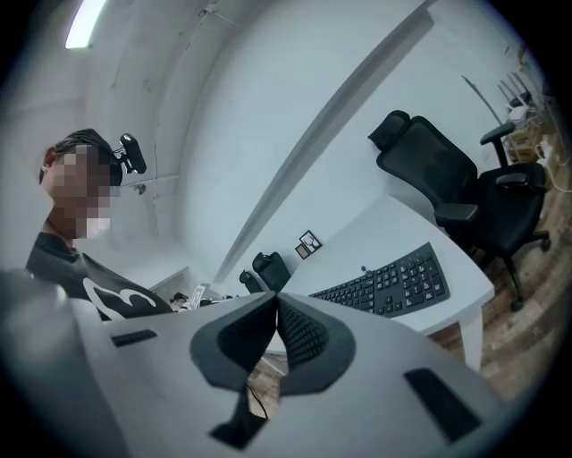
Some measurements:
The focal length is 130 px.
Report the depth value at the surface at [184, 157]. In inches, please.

63.9 inches

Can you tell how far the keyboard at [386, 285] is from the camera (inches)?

9.2 inches

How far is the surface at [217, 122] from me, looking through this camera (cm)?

115.7 centimeters

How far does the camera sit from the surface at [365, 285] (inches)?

11.4 inches

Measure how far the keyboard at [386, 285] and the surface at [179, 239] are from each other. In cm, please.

361.2 centimeters

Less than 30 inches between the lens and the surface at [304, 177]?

no

